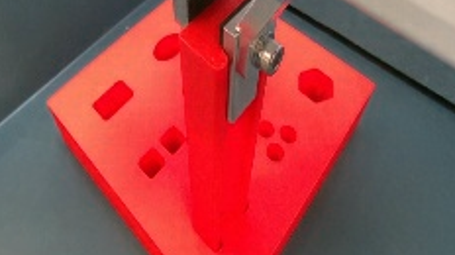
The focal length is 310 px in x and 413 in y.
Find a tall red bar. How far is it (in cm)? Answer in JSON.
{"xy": [220, 152], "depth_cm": 15.8}
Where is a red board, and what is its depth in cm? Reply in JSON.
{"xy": [122, 116], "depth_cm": 28.3}
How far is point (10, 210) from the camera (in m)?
0.298
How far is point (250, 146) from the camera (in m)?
0.182
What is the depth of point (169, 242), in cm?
22.9
